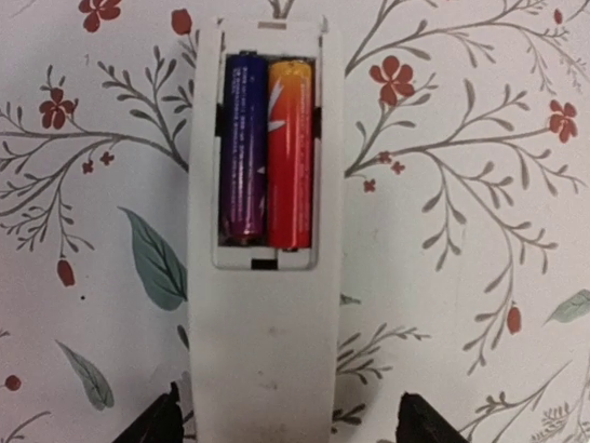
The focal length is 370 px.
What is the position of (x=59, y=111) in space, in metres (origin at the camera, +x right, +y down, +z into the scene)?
(-0.071, -0.034, 0.093)

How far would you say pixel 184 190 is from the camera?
0.098 m

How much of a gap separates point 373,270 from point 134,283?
0.069m

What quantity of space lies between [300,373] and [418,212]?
5.8cm

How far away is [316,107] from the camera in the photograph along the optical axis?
7.8cm

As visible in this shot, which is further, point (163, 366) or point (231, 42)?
point (163, 366)

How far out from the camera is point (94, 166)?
95 millimetres

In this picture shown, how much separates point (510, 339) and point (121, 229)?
133 millimetres

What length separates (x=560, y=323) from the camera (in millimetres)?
115

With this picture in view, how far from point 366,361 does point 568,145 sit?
0.110m

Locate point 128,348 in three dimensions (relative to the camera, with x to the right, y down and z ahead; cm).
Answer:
(-5.0, 3.8, 9.8)

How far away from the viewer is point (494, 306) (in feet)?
0.363

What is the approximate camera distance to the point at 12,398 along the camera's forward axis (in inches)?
3.66

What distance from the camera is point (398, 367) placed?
4.22 inches

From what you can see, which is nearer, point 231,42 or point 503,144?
point 231,42

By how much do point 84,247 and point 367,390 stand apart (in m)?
0.097

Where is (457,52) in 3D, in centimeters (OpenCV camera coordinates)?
(5.4, -5.6, 10.6)

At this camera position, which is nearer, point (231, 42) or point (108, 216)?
point (231, 42)

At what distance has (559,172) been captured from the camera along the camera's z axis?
0.369 feet

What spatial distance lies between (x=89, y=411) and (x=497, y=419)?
0.147m

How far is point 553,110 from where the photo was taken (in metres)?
0.112
